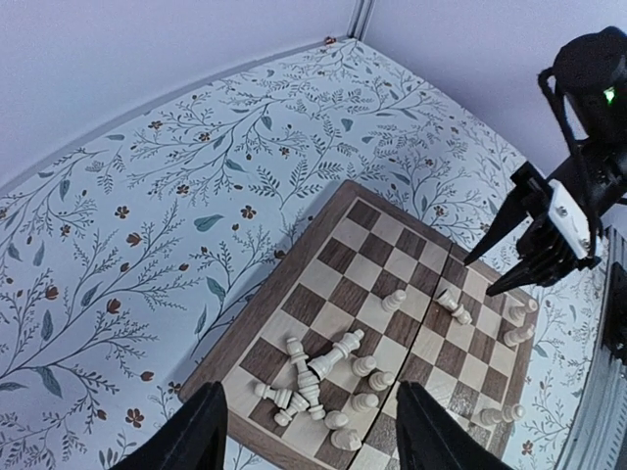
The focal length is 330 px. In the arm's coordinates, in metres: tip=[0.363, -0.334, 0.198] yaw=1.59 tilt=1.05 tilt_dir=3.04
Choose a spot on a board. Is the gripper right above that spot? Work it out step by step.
Board: pixel (362, 250)
Where the gripper would land: (268, 416)
Error right in the image ≈ 0.085 m
Error up in the image ≈ 0.158 m
Image right, in the arm's axes = (cos(yaw), sin(yaw)) = (cos(1.59), sin(1.59)) = (-0.019, 1.000)
Image up, in the arm's axes = (-sin(yaw), cos(yaw)) = (-1.000, -0.019)
Move = error right × image right + error up × image up = 0.085 × (-0.019, 1.000) + 0.158 × (-1.000, -0.019) = (-0.160, 0.082) m
Target = tip + move = (0.363, -0.334) + (-0.160, 0.082) = (0.203, -0.252) m
Distance to move = √((-0.160)² + 0.082²) = 0.180 m
Lined up (within 0.02 m)? 0.180 ≥ 0.02, so no
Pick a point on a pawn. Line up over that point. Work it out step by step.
Pawn: pixel (364, 364)
Where the gripper would land: (268, 416)
Error right in the image ≈ 0.075 m
Error up in the image ≈ 0.043 m
Image right, in the arm's axes = (cos(yaw), sin(yaw)) = (cos(1.59), sin(1.59)) = (-0.019, 1.000)
Image up, in the arm's axes = (-sin(yaw), cos(yaw)) = (-1.000, -0.019)
Move = error right × image right + error up × image up = 0.075 × (-0.019, 1.000) + 0.043 × (-1.000, -0.019) = (-0.044, 0.074) m
Target = tip + move = (0.363, -0.334) + (-0.044, 0.074) = (0.319, -0.260) m
Distance to move = √((-0.044)² + 0.074²) = 0.086 m
Lined up before moving (within 0.02 m)? 0.086 ≥ 0.02, so no
